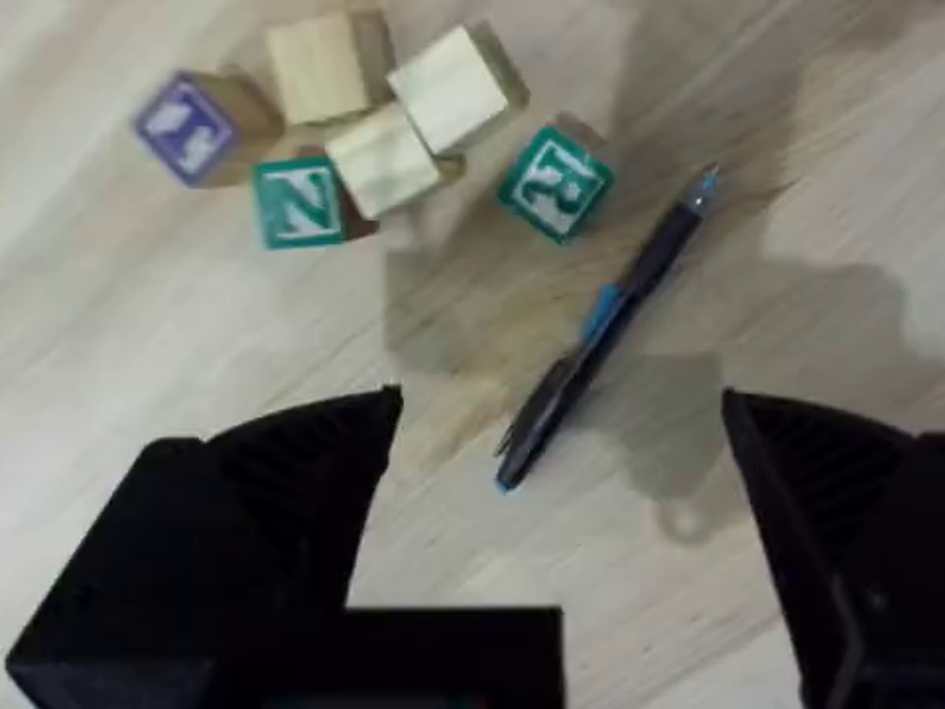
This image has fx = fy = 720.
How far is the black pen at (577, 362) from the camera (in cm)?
26.8
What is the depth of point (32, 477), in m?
0.320
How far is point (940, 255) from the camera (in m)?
0.250
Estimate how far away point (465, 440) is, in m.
0.289
